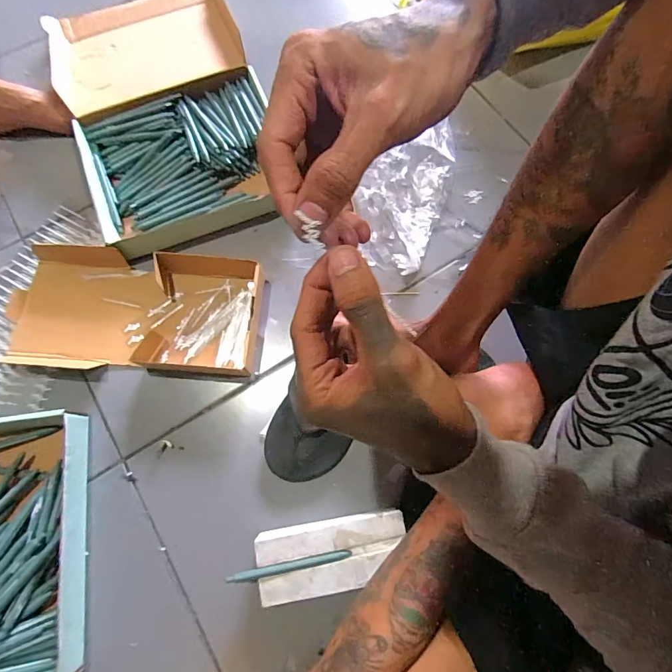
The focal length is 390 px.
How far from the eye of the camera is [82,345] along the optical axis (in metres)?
0.563

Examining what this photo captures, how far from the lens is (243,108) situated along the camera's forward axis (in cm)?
65.0

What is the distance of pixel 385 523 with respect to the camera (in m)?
0.466

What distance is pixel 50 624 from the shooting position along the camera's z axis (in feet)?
1.465

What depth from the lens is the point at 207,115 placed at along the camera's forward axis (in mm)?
646

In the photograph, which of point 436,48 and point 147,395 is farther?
point 147,395

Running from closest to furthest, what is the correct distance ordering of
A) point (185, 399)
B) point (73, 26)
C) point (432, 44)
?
point (432, 44), point (185, 399), point (73, 26)

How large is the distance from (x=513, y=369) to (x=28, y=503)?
62.4cm

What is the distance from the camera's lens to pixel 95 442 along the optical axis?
1.735ft

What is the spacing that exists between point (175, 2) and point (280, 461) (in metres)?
0.871

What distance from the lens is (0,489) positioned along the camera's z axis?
1.620 ft

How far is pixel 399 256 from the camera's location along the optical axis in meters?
0.601

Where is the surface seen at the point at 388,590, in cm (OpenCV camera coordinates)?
(5.4, 26.5, 40.7)

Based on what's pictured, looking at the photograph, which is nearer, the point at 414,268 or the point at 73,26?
the point at 414,268

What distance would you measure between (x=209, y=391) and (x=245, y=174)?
0.359 m

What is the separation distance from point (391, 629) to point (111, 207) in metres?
0.683

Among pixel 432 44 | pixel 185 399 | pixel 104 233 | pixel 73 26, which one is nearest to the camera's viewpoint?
pixel 432 44

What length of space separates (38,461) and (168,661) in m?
0.298

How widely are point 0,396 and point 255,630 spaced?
0.468m

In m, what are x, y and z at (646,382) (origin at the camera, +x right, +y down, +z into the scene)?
(0.227, 0.034, 0.291)

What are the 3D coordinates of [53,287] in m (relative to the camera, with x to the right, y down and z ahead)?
(-0.423, -0.072, 0.581)

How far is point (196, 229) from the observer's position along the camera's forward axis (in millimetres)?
607

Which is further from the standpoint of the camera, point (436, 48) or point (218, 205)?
point (218, 205)
